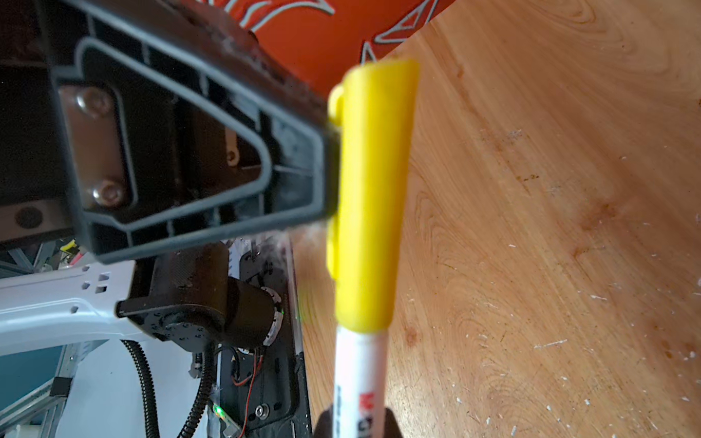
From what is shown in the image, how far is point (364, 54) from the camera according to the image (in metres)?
0.525

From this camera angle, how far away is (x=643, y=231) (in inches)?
9.15

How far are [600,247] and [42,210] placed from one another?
0.994 feet

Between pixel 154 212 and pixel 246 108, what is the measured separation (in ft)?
0.158

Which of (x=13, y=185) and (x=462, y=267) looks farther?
(x=462, y=267)

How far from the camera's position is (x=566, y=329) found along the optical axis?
0.765 feet

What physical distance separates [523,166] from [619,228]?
8.7 centimetres

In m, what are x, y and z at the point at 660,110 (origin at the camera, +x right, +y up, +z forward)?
(0.234, 0.076, 0.258)

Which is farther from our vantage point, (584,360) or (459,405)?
(459,405)

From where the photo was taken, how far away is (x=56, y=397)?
1.932 ft

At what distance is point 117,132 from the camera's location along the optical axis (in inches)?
3.47

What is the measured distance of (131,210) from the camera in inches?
3.61

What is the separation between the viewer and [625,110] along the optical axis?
0.272m

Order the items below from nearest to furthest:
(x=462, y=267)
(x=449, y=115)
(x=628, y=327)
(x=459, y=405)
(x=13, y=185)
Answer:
(x=13, y=185) < (x=628, y=327) < (x=459, y=405) < (x=462, y=267) < (x=449, y=115)

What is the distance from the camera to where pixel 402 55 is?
0.458 metres

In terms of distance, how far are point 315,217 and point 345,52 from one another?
507 mm

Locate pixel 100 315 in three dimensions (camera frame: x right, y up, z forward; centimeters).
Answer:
(-19.0, -6.9, 26.4)

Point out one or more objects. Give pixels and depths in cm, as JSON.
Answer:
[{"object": "yellow cap", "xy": [370, 197], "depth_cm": 5.3}]
